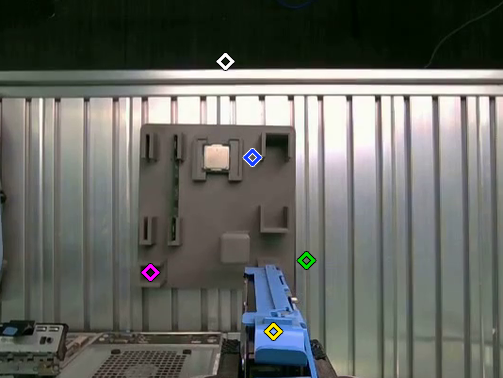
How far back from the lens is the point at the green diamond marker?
500 millimetres
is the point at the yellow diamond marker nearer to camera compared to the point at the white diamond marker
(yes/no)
yes
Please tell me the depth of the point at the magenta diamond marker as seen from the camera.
463 millimetres
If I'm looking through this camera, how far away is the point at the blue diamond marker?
495 millimetres
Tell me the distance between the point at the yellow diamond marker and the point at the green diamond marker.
392 millimetres
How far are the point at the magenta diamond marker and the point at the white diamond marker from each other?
1034 millimetres
